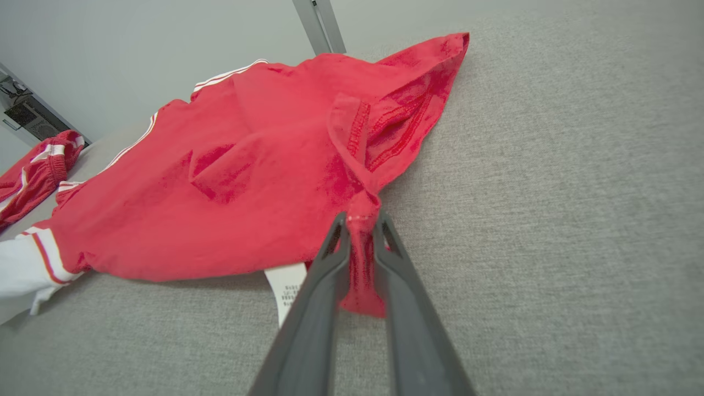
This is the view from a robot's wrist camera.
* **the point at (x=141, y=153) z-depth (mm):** 309
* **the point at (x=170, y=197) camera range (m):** 0.219
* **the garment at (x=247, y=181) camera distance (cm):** 18.1
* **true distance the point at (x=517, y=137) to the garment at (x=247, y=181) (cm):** 17.2
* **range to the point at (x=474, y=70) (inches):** 8.7
